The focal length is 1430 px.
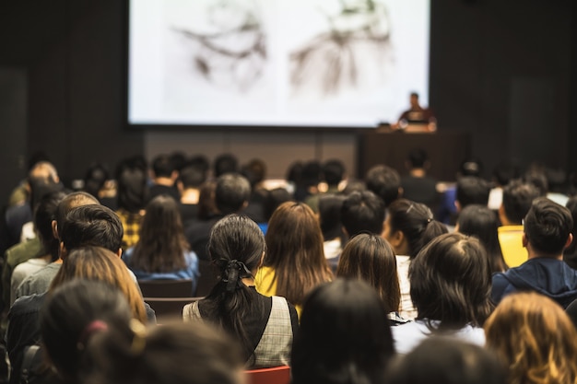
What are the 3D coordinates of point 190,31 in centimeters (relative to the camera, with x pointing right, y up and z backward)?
(-135, 220, -1964)

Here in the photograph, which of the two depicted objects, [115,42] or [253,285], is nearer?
[253,285]

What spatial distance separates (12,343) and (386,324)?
1.80 meters

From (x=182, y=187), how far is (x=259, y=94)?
8.49m

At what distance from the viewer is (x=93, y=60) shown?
19774 millimetres

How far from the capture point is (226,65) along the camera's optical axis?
19919 mm

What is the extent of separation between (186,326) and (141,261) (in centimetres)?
535

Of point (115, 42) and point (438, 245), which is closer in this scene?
point (438, 245)

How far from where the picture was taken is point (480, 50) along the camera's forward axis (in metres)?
21.8

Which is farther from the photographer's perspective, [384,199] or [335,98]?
[335,98]

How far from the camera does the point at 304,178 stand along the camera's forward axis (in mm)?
13302

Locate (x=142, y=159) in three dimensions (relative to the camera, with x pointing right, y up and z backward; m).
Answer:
(-1.59, 0.35, -15.57)

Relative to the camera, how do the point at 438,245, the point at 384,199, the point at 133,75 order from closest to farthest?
the point at 438,245, the point at 384,199, the point at 133,75

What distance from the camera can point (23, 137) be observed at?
17806 millimetres

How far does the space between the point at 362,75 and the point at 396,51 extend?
60 cm

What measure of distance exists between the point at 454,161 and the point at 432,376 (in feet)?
49.8

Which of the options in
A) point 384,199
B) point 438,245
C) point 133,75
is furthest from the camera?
point 133,75

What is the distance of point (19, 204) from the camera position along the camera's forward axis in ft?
32.2

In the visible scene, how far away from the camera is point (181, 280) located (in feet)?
22.8

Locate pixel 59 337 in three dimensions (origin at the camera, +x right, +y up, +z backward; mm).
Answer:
(-504, -321, -3154)

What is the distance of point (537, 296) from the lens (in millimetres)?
3629

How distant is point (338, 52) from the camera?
2041cm

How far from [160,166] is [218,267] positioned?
716 cm
